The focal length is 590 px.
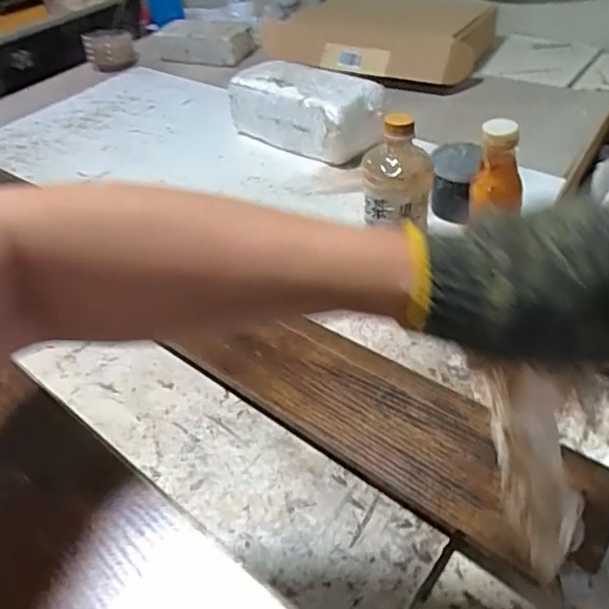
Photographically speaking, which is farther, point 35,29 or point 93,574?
point 35,29

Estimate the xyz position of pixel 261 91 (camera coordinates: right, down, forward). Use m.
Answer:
(-0.067, -0.338, 0.920)

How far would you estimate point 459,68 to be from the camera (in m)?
1.011

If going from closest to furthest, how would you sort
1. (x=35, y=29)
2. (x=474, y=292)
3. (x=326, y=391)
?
(x=474, y=292)
(x=326, y=391)
(x=35, y=29)

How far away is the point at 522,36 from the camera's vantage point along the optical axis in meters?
1.248

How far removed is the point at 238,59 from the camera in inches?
51.34

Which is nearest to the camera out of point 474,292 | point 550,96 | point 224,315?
point 474,292

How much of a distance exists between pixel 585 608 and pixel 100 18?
2.410 meters

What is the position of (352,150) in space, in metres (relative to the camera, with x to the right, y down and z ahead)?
(0.073, -0.230, 0.867)

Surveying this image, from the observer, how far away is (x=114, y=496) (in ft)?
0.975

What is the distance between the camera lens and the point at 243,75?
95.5 centimetres

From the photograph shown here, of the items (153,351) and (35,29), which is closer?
(153,351)

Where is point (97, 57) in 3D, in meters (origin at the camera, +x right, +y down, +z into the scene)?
(-0.495, -0.591, 1.406)

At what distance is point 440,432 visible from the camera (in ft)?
1.627

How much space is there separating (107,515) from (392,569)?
24.1 cm

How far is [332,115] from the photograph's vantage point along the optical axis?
32.33 inches

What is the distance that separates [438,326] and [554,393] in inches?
4.10

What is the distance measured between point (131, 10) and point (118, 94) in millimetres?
1023

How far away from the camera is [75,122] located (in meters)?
1.198

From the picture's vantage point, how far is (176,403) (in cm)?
58.6

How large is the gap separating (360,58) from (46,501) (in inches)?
38.94

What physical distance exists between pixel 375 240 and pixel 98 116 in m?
1.085

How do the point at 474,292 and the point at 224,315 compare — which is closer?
the point at 474,292
